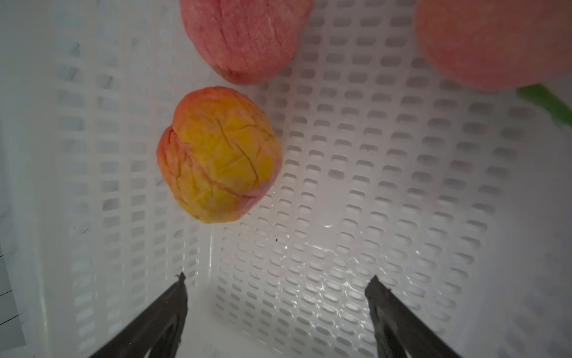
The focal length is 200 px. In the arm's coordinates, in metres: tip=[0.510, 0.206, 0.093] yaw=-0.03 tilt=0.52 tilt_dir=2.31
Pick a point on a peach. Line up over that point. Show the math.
Peach: at (219, 151)
Going straight down, the gripper lands at: (309, 242)
Gap right in the picture ≈ -0.030 m
Gap up in the picture ≈ 0.063 m
Picture right, in the arm's axes = (cos(yaw), sin(yaw)) = (cos(-0.03), sin(-0.03)) = (1.000, -0.030)
Picture up, in the arm's axes = (-sin(yaw), cos(yaw)) = (0.030, 1.000)
Move = gap right × picture right + gap up × picture up = -0.030 × (1.000, -0.030) + 0.063 × (0.030, 1.000) = (-0.028, 0.064) m
Target = tip + move = (0.510, 0.206) + (-0.028, 0.064) = (0.482, 0.270) m
Distance to move = √((-0.028)² + 0.064²) = 0.070 m
Lined up before the move (within 0.02 m)? 0.070 ≥ 0.02, so no
